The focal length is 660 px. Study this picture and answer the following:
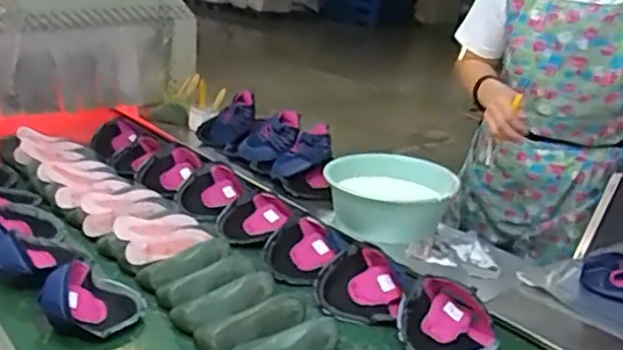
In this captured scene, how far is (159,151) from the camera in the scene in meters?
1.894

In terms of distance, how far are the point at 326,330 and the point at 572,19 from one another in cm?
78.9

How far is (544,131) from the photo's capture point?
1.510 m

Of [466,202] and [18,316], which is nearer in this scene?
[18,316]

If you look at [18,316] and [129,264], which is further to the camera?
[129,264]

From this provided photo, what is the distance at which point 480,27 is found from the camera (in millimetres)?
1477

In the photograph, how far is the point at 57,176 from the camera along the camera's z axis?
171.3cm

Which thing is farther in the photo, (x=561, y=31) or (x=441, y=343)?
(x=561, y=31)

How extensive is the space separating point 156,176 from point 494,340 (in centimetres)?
104.2

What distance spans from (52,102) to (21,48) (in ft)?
0.671

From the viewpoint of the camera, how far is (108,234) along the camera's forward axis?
1423mm

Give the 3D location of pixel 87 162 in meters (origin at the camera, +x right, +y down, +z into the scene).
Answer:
(-0.634, -0.036, 1.812)

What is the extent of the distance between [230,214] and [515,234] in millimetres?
695

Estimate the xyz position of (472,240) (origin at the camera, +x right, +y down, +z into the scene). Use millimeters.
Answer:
(367, 153, 1553)

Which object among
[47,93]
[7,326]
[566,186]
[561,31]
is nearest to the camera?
[7,326]

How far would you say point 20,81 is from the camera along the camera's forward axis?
2.135 m

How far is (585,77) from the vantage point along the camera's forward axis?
4.613ft

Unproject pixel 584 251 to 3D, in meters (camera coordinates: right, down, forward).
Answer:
(0.619, 0.179, 1.564)

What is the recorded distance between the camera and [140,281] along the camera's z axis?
1.306 m

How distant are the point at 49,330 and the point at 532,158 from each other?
1101 millimetres

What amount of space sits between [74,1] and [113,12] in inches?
5.44

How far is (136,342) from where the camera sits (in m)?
1.119

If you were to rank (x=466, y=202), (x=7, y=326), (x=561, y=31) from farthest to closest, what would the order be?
(x=466, y=202) > (x=561, y=31) > (x=7, y=326)
